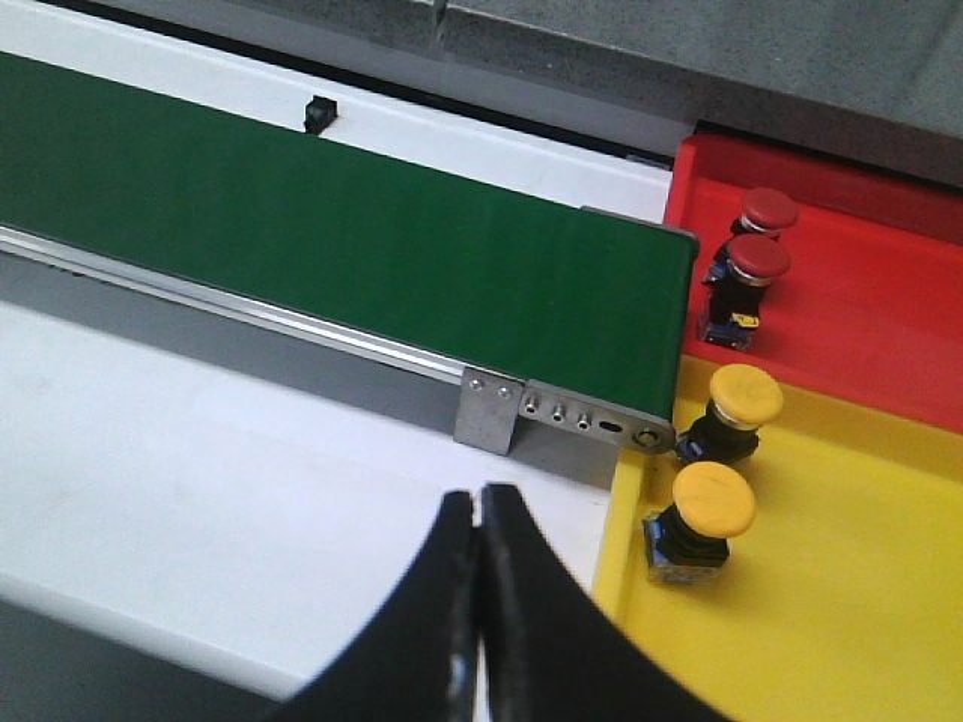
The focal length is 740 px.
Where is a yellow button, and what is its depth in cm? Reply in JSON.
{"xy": [713, 497], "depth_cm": 34.4}
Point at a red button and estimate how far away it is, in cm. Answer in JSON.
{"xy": [757, 254], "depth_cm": 45.9}
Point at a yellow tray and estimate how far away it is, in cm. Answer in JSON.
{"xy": [831, 617], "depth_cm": 39.0}
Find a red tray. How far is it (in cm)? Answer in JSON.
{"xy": [861, 327], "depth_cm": 53.6}
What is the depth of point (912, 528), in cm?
43.1
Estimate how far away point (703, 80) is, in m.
0.566
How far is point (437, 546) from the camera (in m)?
0.093
